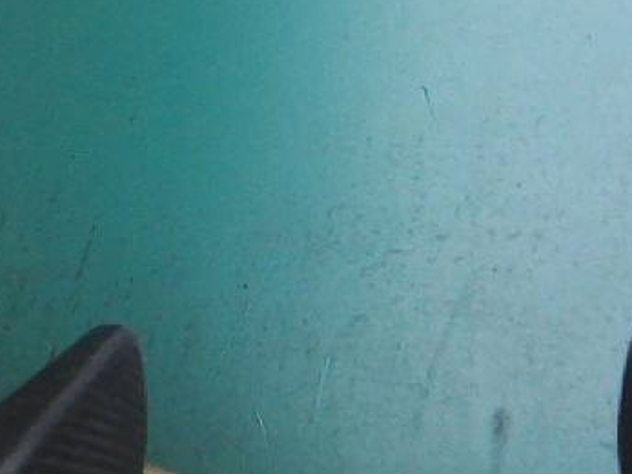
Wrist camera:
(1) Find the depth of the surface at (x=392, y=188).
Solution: 15.3 in.
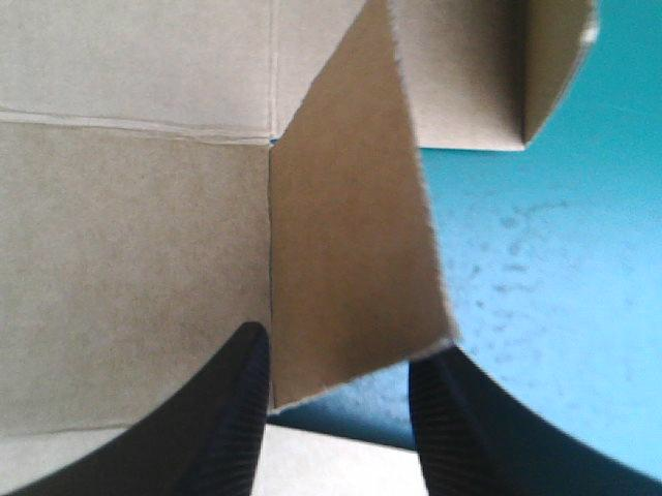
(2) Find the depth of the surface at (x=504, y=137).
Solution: 8.7 in.
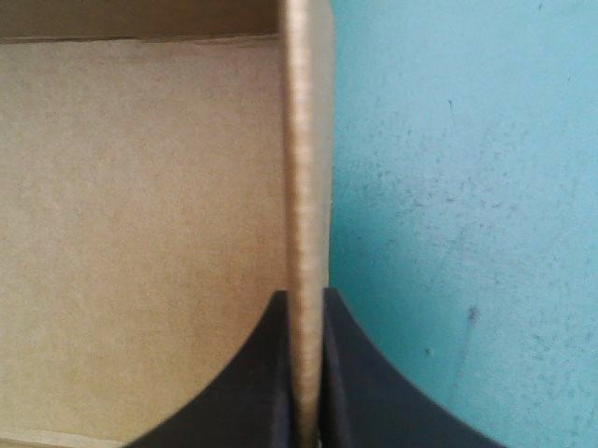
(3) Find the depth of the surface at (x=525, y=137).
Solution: 12.3 in.
